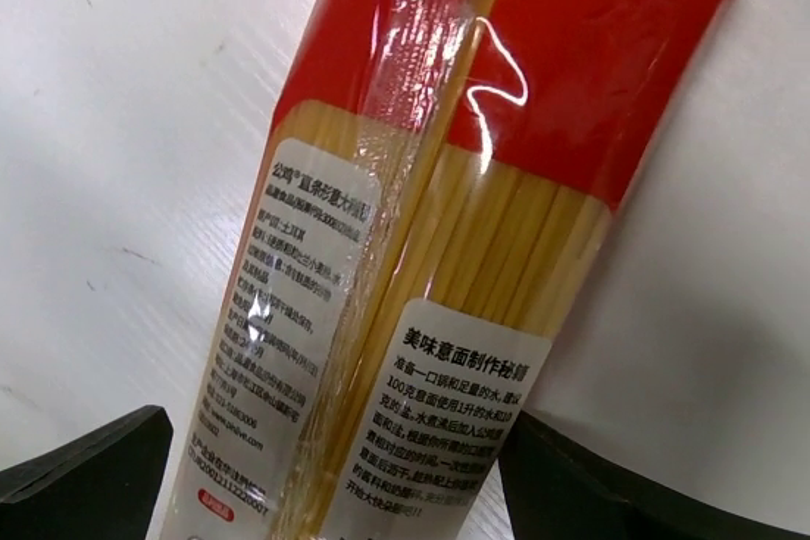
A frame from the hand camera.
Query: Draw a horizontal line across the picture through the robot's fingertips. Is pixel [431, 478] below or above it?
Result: In the picture, pixel [431, 478] is below the robot's fingertips.
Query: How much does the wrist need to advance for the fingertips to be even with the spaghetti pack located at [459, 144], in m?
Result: Roughly 0.014 metres ahead of the tips.
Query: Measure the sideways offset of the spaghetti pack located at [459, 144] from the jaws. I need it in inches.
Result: Probably 1.0 inches to the right.
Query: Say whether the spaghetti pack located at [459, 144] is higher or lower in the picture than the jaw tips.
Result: In the picture, the spaghetti pack located at [459, 144] appears higher than the jaw tips.
